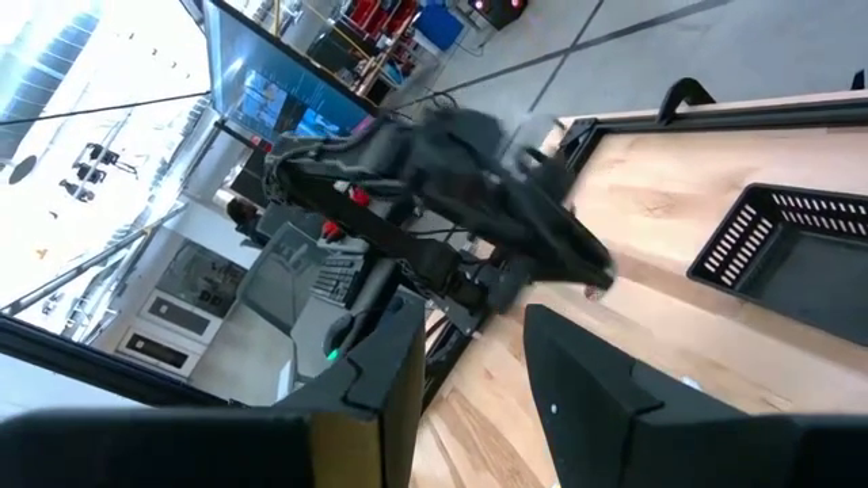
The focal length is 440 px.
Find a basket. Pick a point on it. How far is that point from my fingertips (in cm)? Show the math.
Where the fingertips would meet: pixel (477, 320), depth ≈ 10.9 cm
Basket: pixel (781, 258), depth ≈ 42.2 cm
Forward = object depth - fingertip depth = 42.2 - 10.9 = 31.3 cm
Right of the fingertips ≈ 32.6 cm
Down from the fingertips ≈ -0.7 cm
Total distance = √(forward² + right² + down²) = √(31.3² + 32.6² + (-0.7)²) = 45.2 cm
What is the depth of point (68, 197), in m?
3.468
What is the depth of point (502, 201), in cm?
38.6
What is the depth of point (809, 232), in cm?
41.3
